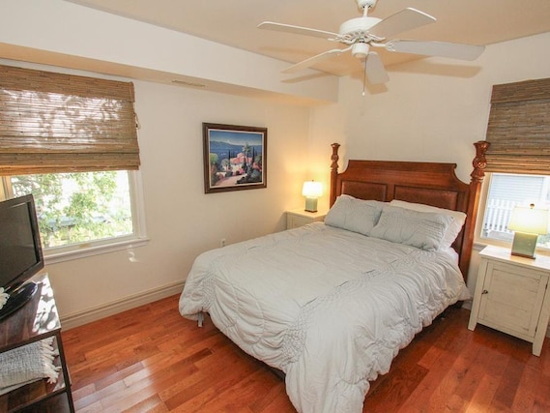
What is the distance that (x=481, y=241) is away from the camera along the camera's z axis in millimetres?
2781

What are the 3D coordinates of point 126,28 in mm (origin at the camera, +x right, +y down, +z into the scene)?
(-1073, -1278, 1989)

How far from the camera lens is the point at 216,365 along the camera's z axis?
2019 millimetres

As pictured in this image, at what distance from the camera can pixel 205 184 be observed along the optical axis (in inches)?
120

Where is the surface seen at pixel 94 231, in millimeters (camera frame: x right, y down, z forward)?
(-1646, 228, 2503)

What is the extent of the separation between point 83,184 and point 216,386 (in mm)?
1946

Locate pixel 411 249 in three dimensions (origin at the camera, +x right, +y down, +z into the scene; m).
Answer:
(1.19, 0.37, 2.52)

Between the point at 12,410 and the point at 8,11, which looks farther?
the point at 8,11

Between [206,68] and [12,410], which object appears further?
[206,68]

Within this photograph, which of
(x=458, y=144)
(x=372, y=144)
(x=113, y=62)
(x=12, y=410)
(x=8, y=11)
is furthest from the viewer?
(x=372, y=144)

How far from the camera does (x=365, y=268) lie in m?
2.10

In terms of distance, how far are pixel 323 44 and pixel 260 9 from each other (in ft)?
2.59

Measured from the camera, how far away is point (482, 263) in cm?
242

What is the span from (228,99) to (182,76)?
0.79 m

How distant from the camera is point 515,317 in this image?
2.32 metres

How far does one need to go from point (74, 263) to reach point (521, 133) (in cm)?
389

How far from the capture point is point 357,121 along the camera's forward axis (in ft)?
11.6

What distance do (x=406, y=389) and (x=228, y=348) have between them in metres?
1.25

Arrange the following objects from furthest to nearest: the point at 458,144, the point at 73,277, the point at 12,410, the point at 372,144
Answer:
the point at 372,144
the point at 458,144
the point at 73,277
the point at 12,410

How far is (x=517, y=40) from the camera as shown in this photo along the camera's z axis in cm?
242

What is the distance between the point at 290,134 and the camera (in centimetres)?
381

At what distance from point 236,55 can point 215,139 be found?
850 mm

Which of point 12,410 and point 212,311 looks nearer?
point 12,410
